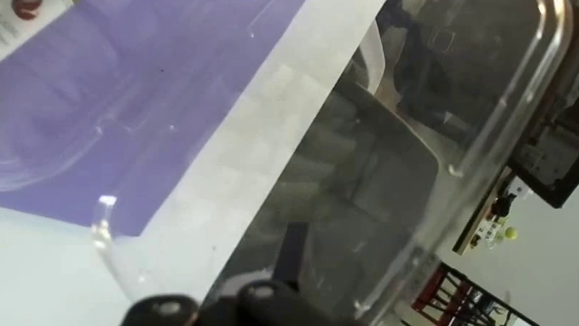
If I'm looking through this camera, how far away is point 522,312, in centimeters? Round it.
322 cm, roughly.

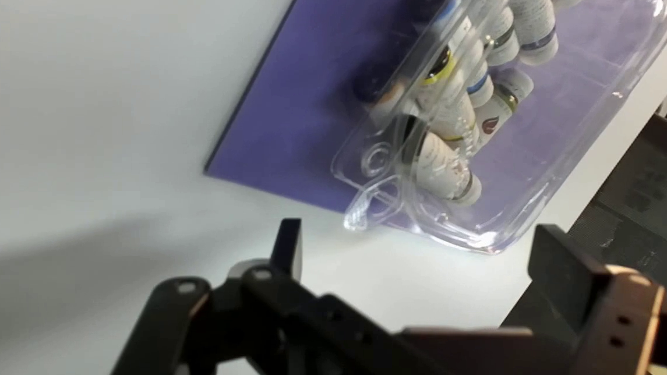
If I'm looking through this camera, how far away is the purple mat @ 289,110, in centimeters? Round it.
20 cm, roughly.

